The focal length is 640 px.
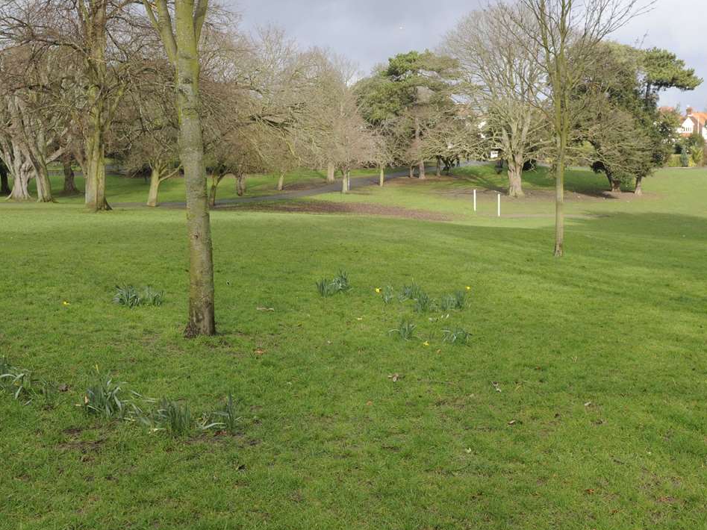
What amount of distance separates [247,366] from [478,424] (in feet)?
8.60

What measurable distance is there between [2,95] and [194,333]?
1892 centimetres

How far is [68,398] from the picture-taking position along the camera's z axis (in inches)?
234

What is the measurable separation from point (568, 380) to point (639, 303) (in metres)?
4.80

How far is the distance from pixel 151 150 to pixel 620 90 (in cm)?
4098

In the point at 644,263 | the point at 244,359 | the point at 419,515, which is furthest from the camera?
the point at 644,263

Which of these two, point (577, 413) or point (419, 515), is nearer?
point (419, 515)

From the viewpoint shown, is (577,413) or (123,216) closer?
(577,413)

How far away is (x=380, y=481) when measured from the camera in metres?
4.88

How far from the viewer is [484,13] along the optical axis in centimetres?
5003

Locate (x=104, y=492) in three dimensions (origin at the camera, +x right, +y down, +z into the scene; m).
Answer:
(-1.68, 1.52, 4.55)

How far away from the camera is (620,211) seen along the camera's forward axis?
45.2m

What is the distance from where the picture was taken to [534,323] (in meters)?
9.52

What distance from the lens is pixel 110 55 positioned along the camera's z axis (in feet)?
81.9

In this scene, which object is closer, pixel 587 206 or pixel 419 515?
pixel 419 515

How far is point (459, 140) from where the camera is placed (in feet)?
168

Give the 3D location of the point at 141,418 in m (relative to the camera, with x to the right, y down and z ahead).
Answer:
(-1.75, 1.25, 5.50)

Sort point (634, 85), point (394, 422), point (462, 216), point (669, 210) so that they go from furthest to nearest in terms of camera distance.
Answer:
point (634, 85), point (669, 210), point (462, 216), point (394, 422)

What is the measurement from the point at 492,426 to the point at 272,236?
11.4m

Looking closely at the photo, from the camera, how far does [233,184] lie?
64556 mm

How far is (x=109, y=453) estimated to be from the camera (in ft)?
16.7

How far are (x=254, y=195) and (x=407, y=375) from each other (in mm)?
43897

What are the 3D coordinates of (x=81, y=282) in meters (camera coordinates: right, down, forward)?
(-4.15, 0.24, 10.01)
